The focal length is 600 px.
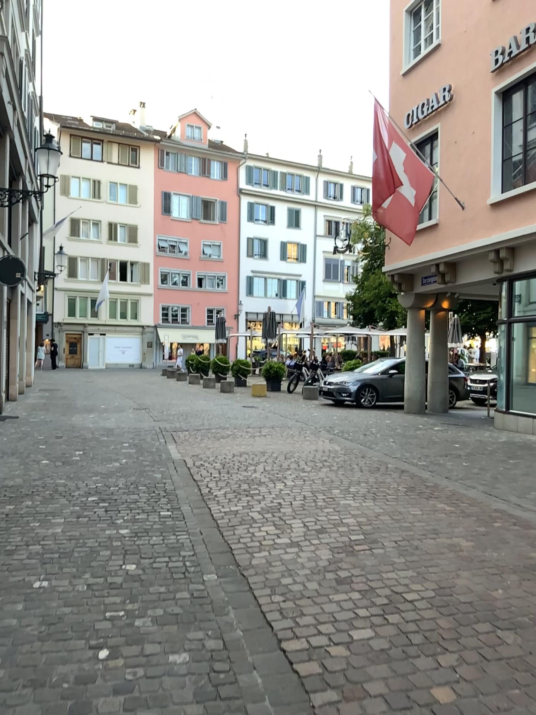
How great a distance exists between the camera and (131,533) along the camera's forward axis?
178 inches

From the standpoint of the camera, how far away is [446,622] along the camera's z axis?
3.06 m

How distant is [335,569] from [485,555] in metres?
1.09

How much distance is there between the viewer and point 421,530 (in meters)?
4.62

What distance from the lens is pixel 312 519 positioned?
4.88 meters

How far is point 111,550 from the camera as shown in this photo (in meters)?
4.16

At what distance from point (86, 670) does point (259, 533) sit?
211 cm

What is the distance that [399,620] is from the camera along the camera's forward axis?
10.2ft

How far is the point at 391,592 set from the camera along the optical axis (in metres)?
3.46

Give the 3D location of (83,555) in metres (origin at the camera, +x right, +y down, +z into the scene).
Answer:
(-1.23, 1.39, 4.02)

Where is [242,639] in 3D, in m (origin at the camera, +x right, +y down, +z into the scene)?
(-0.12, 1.42, 2.92)

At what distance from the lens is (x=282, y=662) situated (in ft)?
8.87

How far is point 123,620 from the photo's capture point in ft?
10.2

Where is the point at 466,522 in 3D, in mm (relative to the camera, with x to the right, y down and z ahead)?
(1615, 1398, 4836)

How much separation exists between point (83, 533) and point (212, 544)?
96 centimetres
